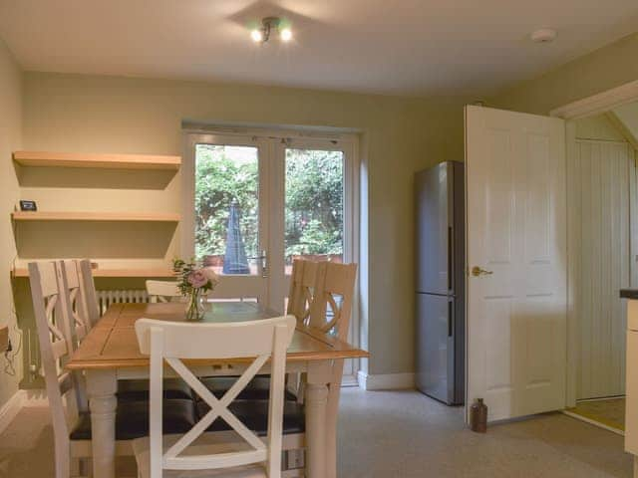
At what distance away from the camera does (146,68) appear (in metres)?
3.96

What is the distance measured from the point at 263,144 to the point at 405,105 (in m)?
1.25

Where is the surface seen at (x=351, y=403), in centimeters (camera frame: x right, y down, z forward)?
(24, 121, 407)

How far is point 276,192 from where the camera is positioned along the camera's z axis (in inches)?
180

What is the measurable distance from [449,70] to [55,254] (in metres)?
3.15

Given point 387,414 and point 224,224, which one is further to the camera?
point 224,224

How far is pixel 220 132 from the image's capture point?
14.6 ft

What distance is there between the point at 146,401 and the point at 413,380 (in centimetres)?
286

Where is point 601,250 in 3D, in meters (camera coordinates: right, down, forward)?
(2.17, 0.09, 4.26)

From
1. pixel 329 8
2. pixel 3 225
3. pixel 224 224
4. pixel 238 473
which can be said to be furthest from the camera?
pixel 224 224

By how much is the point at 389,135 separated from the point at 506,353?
202 centimetres

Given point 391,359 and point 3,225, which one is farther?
point 391,359

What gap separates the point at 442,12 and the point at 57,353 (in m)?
2.55

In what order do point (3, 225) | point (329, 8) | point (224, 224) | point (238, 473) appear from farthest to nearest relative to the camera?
point (224, 224) > point (3, 225) > point (329, 8) > point (238, 473)

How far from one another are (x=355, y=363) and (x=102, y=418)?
324 cm

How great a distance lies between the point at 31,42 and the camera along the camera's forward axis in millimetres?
3484

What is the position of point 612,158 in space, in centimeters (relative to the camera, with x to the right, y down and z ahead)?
(228, -62, 430)

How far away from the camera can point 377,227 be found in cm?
459

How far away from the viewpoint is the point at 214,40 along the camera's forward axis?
3.43 m

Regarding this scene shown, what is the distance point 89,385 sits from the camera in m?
1.67

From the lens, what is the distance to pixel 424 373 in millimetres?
4387

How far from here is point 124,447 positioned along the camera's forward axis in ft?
6.09

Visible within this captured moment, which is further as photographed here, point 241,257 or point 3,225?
point 241,257
